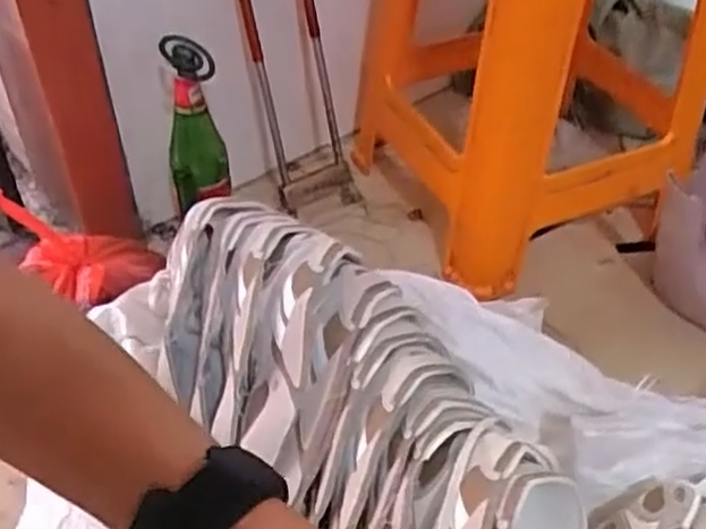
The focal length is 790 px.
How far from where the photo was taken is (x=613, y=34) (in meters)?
1.288

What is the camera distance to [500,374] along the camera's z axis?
75.6 centimetres

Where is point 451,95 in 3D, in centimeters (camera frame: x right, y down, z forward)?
(15.2, -25.6, 123.0)

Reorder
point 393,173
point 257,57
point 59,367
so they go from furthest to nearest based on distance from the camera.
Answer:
1. point 393,173
2. point 257,57
3. point 59,367

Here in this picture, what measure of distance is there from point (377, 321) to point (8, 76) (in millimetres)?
524

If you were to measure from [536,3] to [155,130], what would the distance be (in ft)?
1.477

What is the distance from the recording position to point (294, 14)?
3.114ft

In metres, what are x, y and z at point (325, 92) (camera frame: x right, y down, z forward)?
(-0.034, -0.219, 1.041)

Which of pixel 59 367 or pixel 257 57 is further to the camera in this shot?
pixel 257 57

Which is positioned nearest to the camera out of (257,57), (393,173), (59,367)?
(59,367)

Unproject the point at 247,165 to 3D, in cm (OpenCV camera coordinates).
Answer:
(-14.8, -13.6, 113.1)

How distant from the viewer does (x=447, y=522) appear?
20.83 inches

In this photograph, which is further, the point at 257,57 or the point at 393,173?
the point at 393,173

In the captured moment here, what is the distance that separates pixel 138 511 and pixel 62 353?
5.5 cm

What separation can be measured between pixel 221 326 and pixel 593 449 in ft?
1.149

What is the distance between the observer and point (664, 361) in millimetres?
939

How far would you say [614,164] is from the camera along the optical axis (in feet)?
3.207

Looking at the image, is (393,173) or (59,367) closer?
(59,367)

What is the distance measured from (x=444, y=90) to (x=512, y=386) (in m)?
0.602

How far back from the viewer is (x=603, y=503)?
0.689 metres

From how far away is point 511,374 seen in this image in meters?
0.759

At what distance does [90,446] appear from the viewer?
243mm

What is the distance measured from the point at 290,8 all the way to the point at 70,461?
0.779 m
